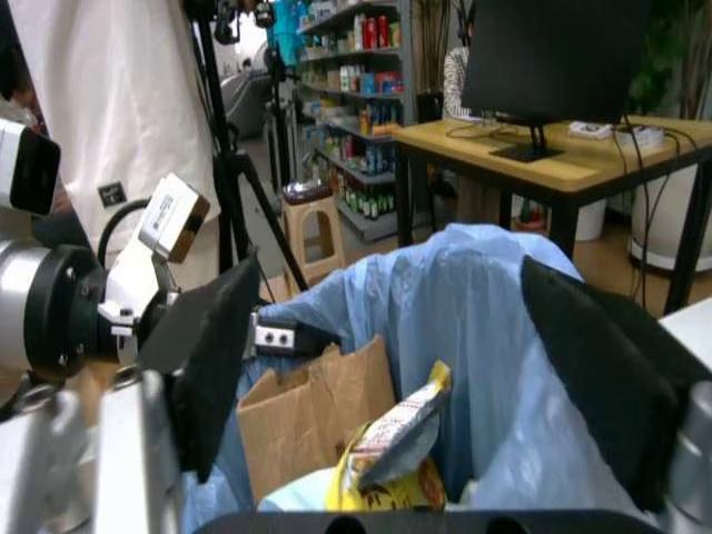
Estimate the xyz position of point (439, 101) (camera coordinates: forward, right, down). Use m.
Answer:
(2.424, 0.567, -0.848)

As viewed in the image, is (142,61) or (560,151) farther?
(560,151)

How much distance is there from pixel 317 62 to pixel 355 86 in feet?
4.567

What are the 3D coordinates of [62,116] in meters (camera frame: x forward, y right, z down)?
(0.623, -0.513, -0.202)

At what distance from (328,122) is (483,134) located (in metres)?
2.279

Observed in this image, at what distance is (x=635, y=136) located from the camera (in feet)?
3.753

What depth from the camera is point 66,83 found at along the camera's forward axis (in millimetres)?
610

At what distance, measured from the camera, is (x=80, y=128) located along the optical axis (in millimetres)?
630

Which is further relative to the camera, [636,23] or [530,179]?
[530,179]

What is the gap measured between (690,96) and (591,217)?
0.689m

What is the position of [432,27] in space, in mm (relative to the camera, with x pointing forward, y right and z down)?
(3585, 763, -1815)

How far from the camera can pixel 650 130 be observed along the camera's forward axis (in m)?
1.154

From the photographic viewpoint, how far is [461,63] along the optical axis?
196.9 centimetres

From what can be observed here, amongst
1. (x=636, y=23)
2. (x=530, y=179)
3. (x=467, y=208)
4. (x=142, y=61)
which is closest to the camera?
(x=142, y=61)

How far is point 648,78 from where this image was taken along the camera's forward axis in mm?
2011

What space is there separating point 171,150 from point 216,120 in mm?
207

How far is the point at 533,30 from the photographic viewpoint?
1131mm

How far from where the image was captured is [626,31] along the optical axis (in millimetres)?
893

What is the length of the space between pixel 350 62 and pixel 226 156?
9.126 feet

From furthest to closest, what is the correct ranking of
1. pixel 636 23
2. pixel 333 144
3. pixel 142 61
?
1. pixel 333 144
2. pixel 636 23
3. pixel 142 61

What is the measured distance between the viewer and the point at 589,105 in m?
0.984

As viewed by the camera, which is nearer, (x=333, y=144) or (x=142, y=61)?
(x=142, y=61)

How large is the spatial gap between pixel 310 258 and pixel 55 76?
6.169 feet
